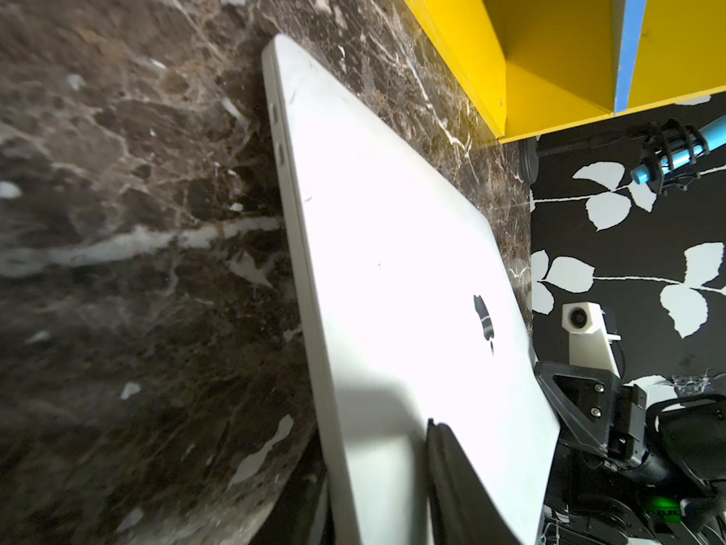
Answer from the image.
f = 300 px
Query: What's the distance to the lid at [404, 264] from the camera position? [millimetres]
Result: 135 mm.
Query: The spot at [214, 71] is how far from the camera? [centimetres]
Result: 10.9 cm.
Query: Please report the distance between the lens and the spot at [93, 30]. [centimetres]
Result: 8.5 cm.
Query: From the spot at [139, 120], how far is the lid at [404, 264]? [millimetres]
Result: 101 mm.
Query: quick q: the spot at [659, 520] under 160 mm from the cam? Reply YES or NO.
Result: NO.
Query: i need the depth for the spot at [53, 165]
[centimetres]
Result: 8.0 cm.
